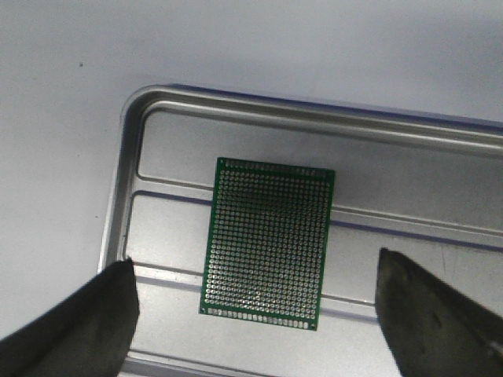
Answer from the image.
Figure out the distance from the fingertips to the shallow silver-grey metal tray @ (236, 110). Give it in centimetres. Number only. 10.7
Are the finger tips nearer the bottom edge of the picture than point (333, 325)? no
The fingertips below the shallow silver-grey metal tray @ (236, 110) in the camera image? yes
